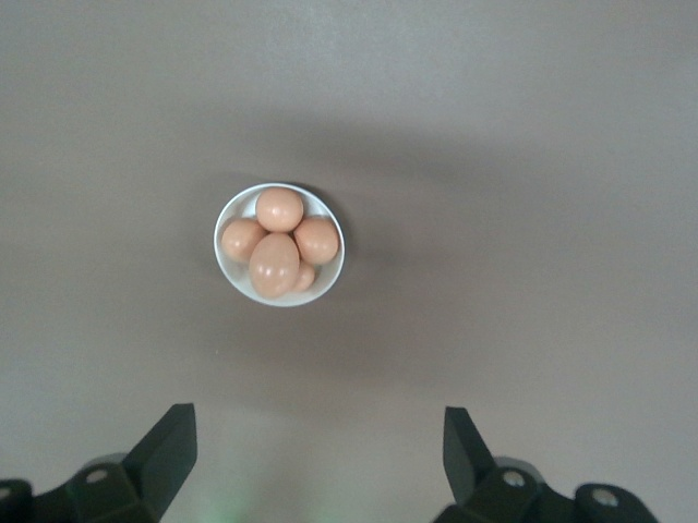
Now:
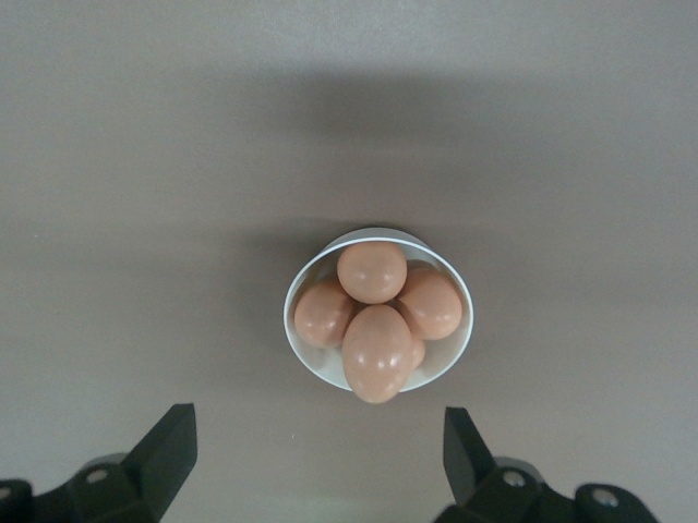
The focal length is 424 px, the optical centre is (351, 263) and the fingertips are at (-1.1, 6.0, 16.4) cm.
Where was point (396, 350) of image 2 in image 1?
[286, 265]
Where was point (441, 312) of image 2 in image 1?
[321, 242]
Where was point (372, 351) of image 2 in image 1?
[268, 263]
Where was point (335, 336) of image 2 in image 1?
[247, 252]
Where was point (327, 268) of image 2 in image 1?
[250, 207]
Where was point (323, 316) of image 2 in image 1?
[240, 237]
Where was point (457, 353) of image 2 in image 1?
[333, 278]
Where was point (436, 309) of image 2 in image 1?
[318, 241]
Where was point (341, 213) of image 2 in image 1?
[268, 173]
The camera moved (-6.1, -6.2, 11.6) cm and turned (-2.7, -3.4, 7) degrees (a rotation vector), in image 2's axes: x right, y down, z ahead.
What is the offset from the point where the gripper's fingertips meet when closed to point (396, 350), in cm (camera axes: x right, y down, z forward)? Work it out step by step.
Same point in image 1: (286, 265)
Lens distortion: small
With the camera's turn undone = (286, 265) rotated by (2.7, 3.4, -7) degrees = (311, 251)
Parallax in y = 251 - 350 = -99 px
Pixels from centre = 251 - 263 = -12 px
Depth = (focal length * move down - pixels from centre * move ahead) / parallax = (424 * (-6.2) - (-12) * 11.6) / (-99) = (-2628.8 - (-139.2)) / (-99) = -2489.6 / (-99) = 25.1 cm
Right of the camera = (x - centre x) * depth / focal length = (396 - 351) * 25.1 / 424 = 2.7 cm
Down from the camera = (y - centre y) * depth / focal length = (350 - 263) * 25.1 / 424 = 5.2 cm
From the fingertips = (right, down, depth) - fingertips = (2.7, 5.2, 25.1) - (-1.1, 6.0, 16.4) = (3.8, -0.8, 8.7) cm
Between the fingers? no
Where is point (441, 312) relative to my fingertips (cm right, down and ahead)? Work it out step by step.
Same point in image 1: (321, 242)
Lens distortion: small
With the camera's turn undone = (321, 242) rotated by (2.7, 3.4, -7) degrees = (343, 224)
Parallax in x = 343 - 441 = -98 px
Pixels from centre = 343 - 351 = -8 px
Depth = (focal length * move right - pixels from centre * move ahead) / parallax = (424 * (-6.1) - (-8) * 11.6) / (-98) = (-2586.4 - (-92.8)) / (-98) = -2493.6 / (-98) = 25.4 cm
Right of the camera = (x - centre x) * depth / focal length = (441 - 351) * 25.4 / 424 = 5.4 cm
Down from the camera = (y - centre y) * depth / focal length = (312 - 263) * 25.4 / 424 = 2.9 cm
From the fingertips = (right, down, depth) - fingertips = (5.4, 2.9, 25.4) - (-1.1, 6.0, 16.4) = (6.5, -3.1, 9.0) cm
Between the fingers? no
